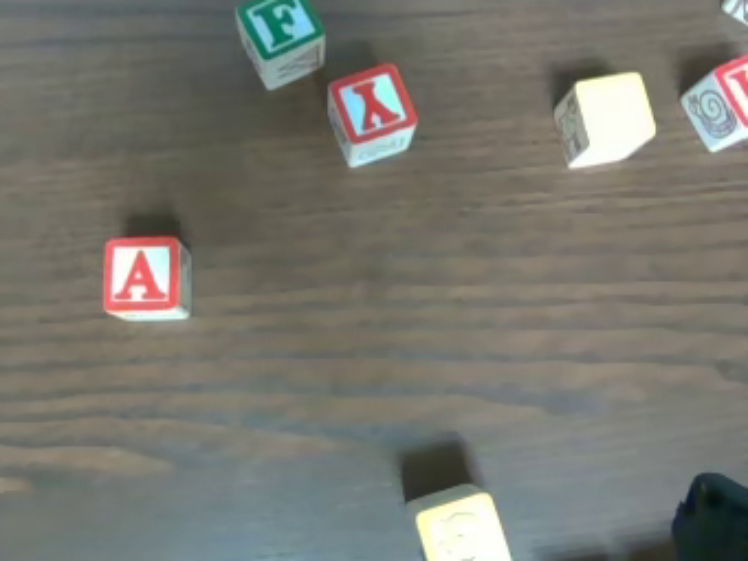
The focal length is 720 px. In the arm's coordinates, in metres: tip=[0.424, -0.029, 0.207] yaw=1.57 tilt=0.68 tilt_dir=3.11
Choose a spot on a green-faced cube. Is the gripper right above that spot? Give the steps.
Green-faced cube: at (280, 23)
Where the gripper would land: (307, 453)
Offset right in the image ≈ -0.016 m
Offset up in the image ≈ 0.180 m
Image right, in the arm's axes = (cos(yaw), sin(yaw)) = (cos(1.57), sin(1.57)) = (0.001, 1.000)
Image up, in the arm's axes = (-sin(yaw), cos(yaw)) = (-1.000, 0.001)
Move = offset right × image right + offset up × image up = -0.016 × (0.001, 1.000) + 0.180 × (-1.000, 0.001) = (-0.180, -0.016) m
Goal = tip + move = (0.424, -0.029) + (-0.180, -0.016) = (0.244, -0.045) m
Length of the move = √((-0.180)² + (-0.016)²) = 0.181 m
Lined up (within 0.02 m)? 0.181 ≥ 0.02, so no
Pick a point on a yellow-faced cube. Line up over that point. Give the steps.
Yellow-faced cube: at (456, 513)
Where the gripper would land: (307, 453)
Offset right in the image ≈ 0.056 m
Offset up in the image ≈ -0.021 m
Image right, in the arm's axes = (cos(yaw), sin(yaw)) = (cos(1.57), sin(1.57)) = (0.001, 1.000)
Image up, in the arm's axes = (-sin(yaw), cos(yaw)) = (-1.000, 0.001)
Move = offset right × image right + offset up × image up = 0.056 × (0.001, 1.000) + (-0.021) × (-1.000, 0.001) = (0.021, 0.056) m
Goal = tip + move = (0.424, -0.029) + (0.021, 0.056) = (0.445, 0.027) m
Length of the move = √(0.021² + 0.056²) = 0.060 m
Lined up before moving (within 0.02 m)? 0.060 ≥ 0.02, so no
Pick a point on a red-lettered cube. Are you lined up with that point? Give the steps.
Red-lettered cube: at (148, 282)
Where the gripper would land: (307, 453)
Offset right in the image ≈ -0.066 m
Offset up in the image ≈ 0.066 m
Image right, in the arm's axes = (cos(yaw), sin(yaw)) = (cos(1.57), sin(1.57)) = (0.001, 1.000)
Image up, in the arm's axes = (-sin(yaw), cos(yaw)) = (-1.000, 0.001)
Move = offset right × image right + offset up × image up = -0.066 × (0.001, 1.000) + 0.066 × (-1.000, 0.001) = (-0.066, -0.066) m
Goal = tip + move = (0.424, -0.029) + (-0.066, -0.066) = (0.358, -0.095) m
Length of the move = √((-0.066)² + (-0.066)²) = 0.093 m
Lined up (within 0.02 m)? 0.093 ≥ 0.02, so no
